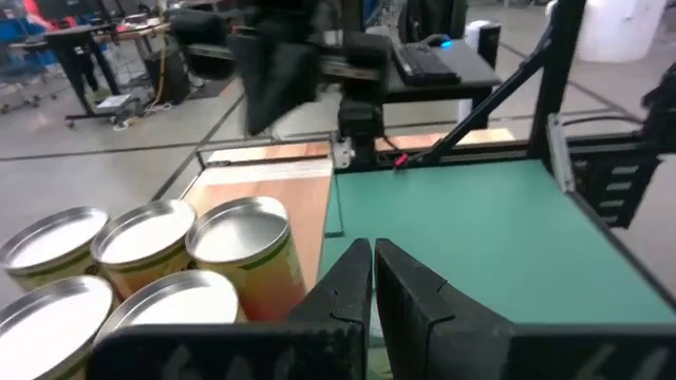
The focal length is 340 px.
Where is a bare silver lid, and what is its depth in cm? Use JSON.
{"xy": [240, 230], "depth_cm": 22.4}
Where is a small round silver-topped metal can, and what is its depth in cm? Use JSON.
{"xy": [139, 253], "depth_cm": 21.1}
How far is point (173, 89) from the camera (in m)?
4.043
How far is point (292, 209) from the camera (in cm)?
40.4
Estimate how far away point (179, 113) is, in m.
3.810
